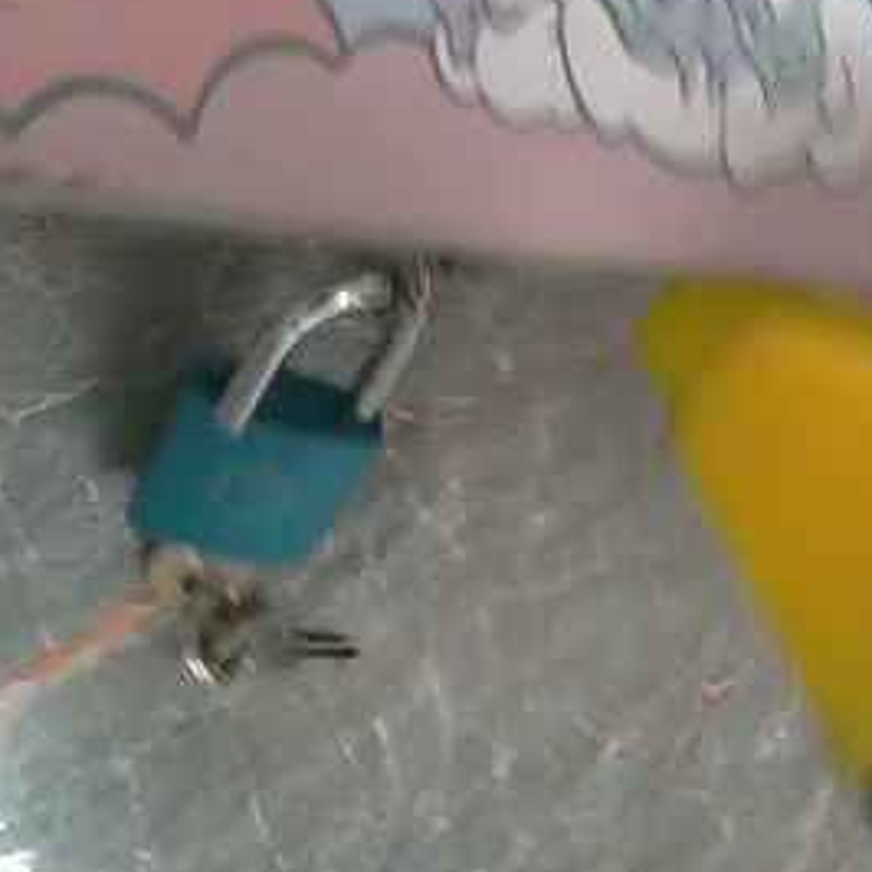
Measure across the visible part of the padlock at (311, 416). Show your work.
Real span: about 2.5 cm
Opposite edges: (197, 363), (378, 448)
Apparent span = sqrt((378 - 197)^2 + (448 - 363)^2) = 200 px
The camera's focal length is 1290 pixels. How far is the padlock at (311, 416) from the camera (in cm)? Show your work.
Distance from the camera = focal length * real span / apparent span = 1290 * 2.5 / 200 = 16.1 cm
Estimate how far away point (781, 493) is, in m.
0.111
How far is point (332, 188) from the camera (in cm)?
8.8
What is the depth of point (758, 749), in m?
0.308
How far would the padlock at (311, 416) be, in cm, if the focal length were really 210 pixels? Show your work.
Distance from the camera = focal length * real span / apparent span = 210 * 2.5 / 200 = 2.6 cm
